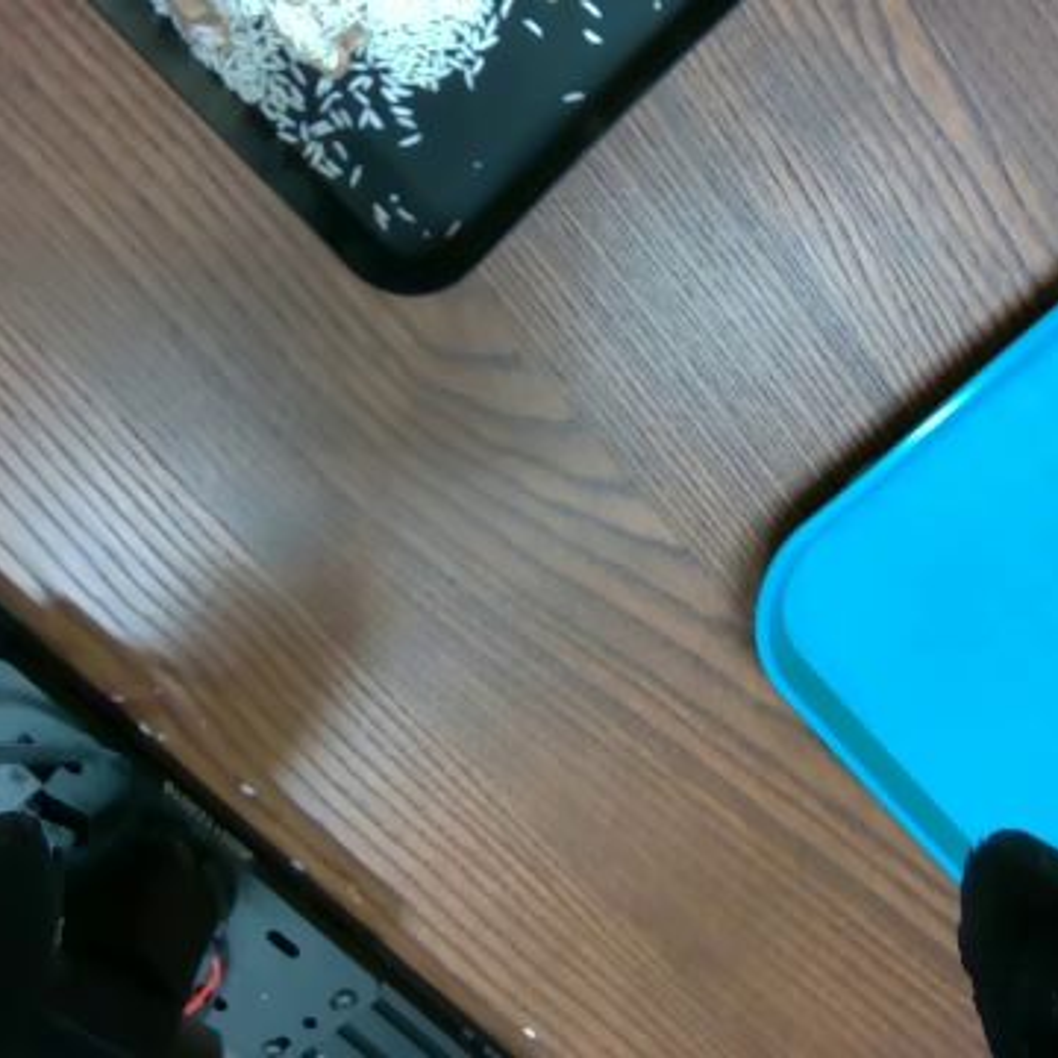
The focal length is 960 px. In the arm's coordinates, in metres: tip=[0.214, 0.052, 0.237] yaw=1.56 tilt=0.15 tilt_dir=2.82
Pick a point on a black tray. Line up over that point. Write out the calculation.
Black tray: at (409, 268)
Spot straight below the gripper: (482, 405)
Offset right in the image ≈ -0.025 m
Offset up in the image ≈ 0.047 m
Image right, in the arm's axes = (cos(yaw), sin(yaw)) = (cos(1.56), sin(1.56)) = (0.011, 1.000)
Image up, in the arm's axes = (-sin(yaw), cos(yaw)) = (-1.000, 0.011)
Move = offset right × image right + offset up × image up = -0.025 × (0.011, 1.000) + 0.047 × (-1.000, 0.011) = (-0.047, -0.024) m
New position = tip + move = (0.214, 0.052) + (-0.047, -0.024) = (0.167, 0.028) m
Distance to move = √((-0.047)² + (-0.024)²) = 0.053 m
Lined up to begin with (within 0.02 m)? 0.053 ≥ 0.02, so no
